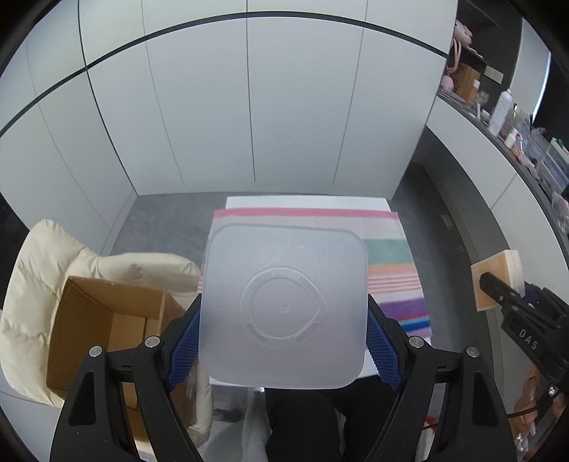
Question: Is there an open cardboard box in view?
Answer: Yes

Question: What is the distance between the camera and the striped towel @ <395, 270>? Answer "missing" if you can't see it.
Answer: Approx. 22 in

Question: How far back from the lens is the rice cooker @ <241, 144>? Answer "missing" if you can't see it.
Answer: missing

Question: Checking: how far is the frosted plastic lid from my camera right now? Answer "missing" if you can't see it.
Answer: Approx. 4 in

